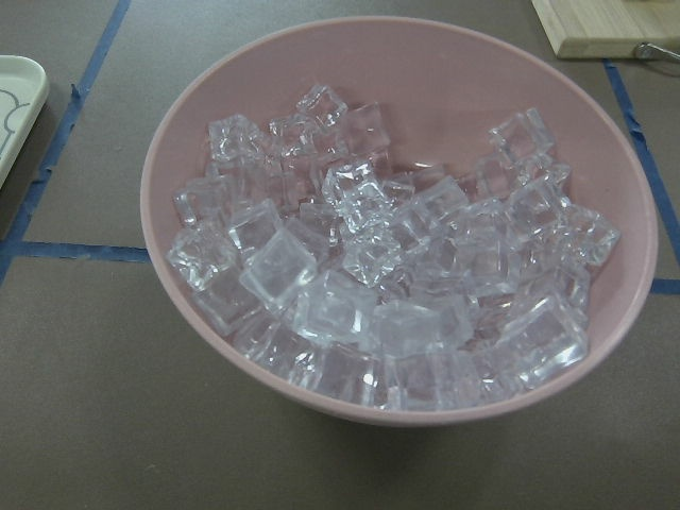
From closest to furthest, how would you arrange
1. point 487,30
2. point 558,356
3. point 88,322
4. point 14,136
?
point 558,356 < point 88,322 < point 14,136 < point 487,30

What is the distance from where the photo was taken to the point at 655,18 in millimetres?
405

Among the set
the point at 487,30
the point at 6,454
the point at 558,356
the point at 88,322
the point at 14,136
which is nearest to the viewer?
the point at 558,356

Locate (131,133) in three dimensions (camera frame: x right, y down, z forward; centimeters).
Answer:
(-14.3, -8.5, 33.7)

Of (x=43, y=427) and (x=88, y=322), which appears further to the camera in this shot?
(x=88, y=322)

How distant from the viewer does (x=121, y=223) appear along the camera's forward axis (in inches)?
11.73

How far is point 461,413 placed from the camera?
0.501ft

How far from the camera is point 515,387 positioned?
0.569 feet

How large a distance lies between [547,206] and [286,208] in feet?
0.409

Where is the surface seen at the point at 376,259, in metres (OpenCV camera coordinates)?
(0.016, 0.001, 0.224)

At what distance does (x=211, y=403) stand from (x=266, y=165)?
121mm

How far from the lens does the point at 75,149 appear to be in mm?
328

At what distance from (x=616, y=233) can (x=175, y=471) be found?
222 millimetres

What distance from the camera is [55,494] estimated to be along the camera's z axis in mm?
221

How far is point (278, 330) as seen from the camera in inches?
7.41

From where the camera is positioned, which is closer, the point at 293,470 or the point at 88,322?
the point at 293,470

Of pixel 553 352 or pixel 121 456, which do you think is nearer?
pixel 553 352

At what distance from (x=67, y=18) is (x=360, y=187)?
327mm

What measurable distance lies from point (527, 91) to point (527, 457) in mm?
180

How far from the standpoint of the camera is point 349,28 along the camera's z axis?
0.818 feet

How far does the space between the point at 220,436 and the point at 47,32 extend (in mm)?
355

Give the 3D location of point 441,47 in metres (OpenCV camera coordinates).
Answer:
(0.052, -0.109, 0.255)

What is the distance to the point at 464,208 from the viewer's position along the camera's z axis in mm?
241
